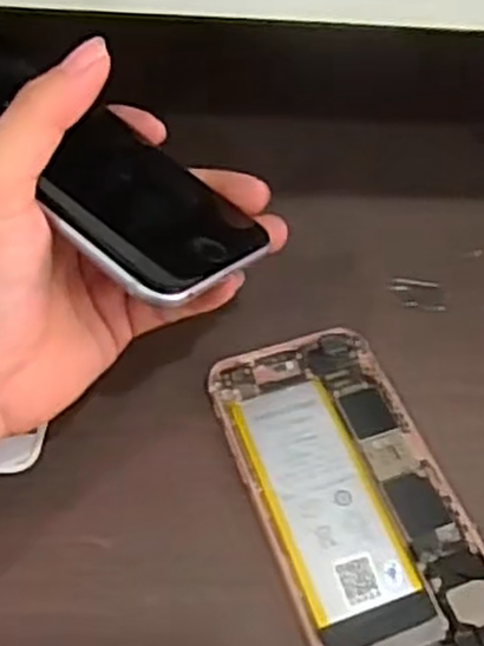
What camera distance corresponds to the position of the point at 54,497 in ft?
0.980

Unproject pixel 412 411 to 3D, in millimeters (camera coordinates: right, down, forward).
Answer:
(65, 33, 316)

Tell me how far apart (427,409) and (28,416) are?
0.146 m

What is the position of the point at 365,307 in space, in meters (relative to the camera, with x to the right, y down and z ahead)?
(0.053, -0.007, 0.350)

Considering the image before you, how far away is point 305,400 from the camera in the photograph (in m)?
0.319

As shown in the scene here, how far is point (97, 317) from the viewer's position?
0.289 meters

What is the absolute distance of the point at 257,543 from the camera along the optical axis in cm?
28.4

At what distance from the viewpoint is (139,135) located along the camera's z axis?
0.299 m

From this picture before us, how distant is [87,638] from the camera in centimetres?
27.4

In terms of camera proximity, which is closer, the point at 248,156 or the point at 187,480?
the point at 187,480

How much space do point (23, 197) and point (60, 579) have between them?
0.417 ft

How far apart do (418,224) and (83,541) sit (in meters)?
0.204

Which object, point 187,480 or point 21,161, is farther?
point 187,480

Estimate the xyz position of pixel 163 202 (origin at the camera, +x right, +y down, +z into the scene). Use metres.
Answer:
(-0.026, -0.040, 0.274)

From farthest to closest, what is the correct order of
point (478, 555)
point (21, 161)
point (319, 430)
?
1. point (319, 430)
2. point (478, 555)
3. point (21, 161)

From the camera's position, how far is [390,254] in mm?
372

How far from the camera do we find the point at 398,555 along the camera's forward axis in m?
0.279

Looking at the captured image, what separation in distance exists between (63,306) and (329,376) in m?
0.109

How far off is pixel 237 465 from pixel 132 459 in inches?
1.49

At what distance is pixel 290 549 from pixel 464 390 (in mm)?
97

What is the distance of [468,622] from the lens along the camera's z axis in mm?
267

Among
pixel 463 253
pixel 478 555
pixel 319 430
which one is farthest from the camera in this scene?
pixel 463 253

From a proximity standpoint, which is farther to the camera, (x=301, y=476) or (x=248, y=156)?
(x=248, y=156)
